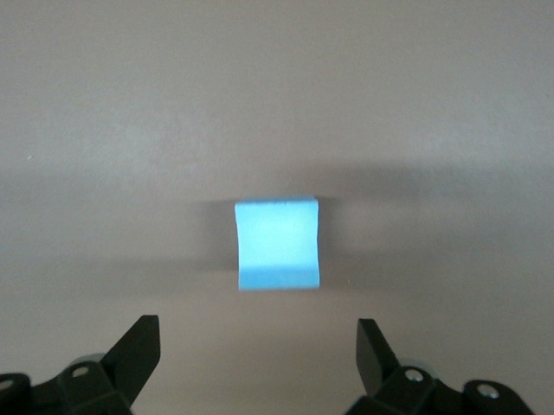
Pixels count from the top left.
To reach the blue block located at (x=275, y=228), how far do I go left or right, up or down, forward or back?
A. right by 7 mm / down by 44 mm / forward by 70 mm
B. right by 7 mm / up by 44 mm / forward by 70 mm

B

